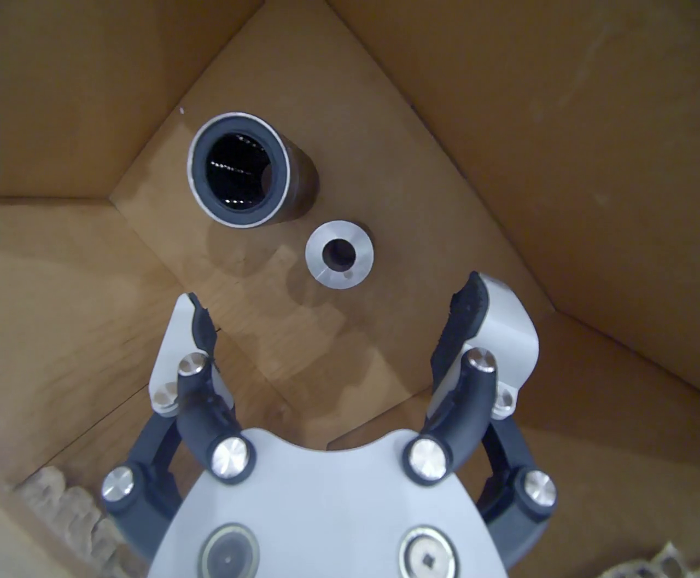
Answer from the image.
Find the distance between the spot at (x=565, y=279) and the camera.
13.8 centimeters
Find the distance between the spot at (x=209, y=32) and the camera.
14.9 centimeters
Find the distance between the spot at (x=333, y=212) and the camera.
18.4 centimeters
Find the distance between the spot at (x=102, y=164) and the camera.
17.4 centimeters
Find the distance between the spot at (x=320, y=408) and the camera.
22.6 centimeters
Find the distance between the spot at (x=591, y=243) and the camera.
9.8 centimeters
